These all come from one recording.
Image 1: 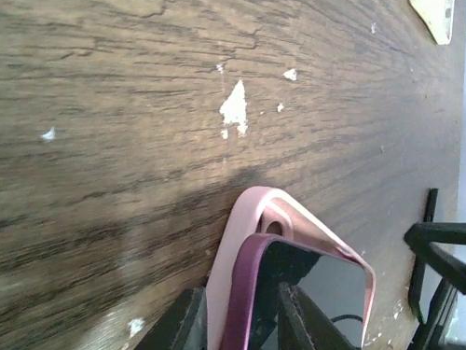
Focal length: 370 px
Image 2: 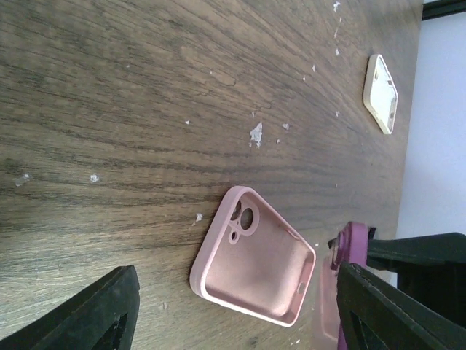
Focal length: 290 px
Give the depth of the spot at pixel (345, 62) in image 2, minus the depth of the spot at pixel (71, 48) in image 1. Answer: 25.1 cm.
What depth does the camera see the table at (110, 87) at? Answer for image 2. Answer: 12.5 cm.
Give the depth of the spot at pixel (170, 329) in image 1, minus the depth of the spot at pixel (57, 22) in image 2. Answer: -3.8 cm.
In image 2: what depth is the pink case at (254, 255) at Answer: 22.4 cm.
